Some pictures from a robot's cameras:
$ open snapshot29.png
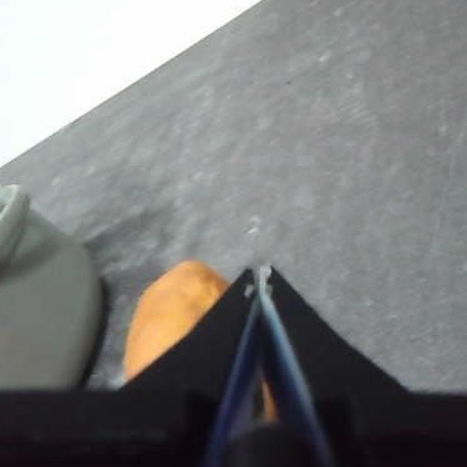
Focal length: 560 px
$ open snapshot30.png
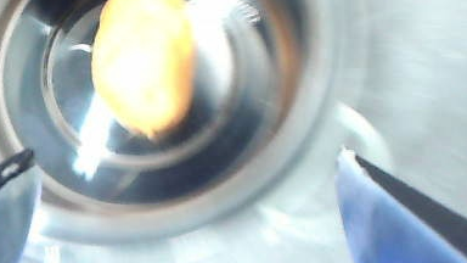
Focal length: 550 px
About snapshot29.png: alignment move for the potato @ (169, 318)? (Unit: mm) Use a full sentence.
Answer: To center the potato @ (169, 318) on the tool axis, the gripper moves 43 mm left and 89 mm down.
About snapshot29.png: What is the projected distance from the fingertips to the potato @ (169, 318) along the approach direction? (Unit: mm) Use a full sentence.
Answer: Projected onto the approach axis, the distance from the fingertips to the potato @ (169, 318) comes to 110 mm.
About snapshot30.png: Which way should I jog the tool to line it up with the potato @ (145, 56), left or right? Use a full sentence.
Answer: With the gripper as reference, the potato @ (145, 56) sits to the left.
